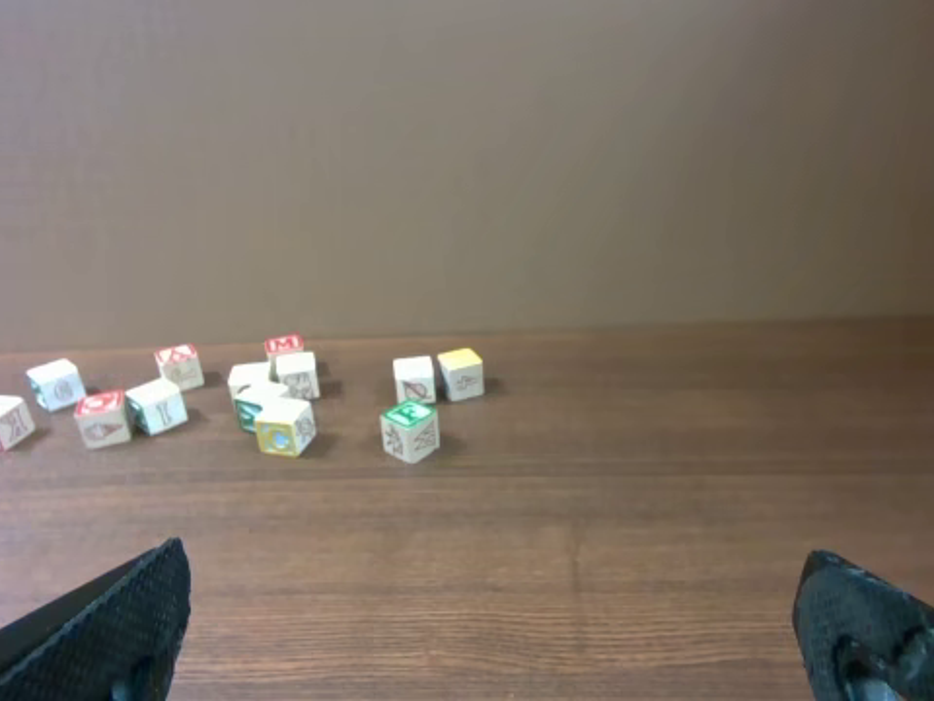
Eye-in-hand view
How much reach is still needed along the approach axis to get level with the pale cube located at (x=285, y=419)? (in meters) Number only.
0.309

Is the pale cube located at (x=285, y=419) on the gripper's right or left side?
left

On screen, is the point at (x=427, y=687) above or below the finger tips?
below

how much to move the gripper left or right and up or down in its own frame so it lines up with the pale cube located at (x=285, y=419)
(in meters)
left by 0.147 / down by 0.158

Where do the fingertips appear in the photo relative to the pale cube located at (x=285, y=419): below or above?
below

